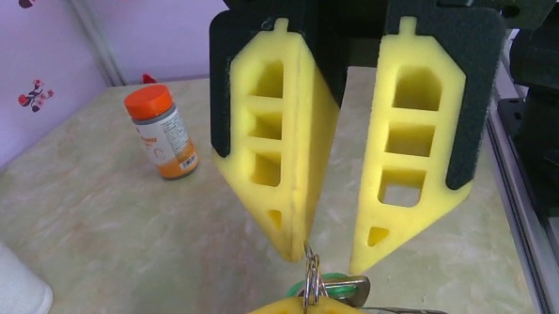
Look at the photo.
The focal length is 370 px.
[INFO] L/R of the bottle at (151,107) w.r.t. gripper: Left.
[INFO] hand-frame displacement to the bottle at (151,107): Left 175 mm, down 60 mm, forward 326 mm.
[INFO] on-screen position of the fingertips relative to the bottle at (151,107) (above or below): Below.
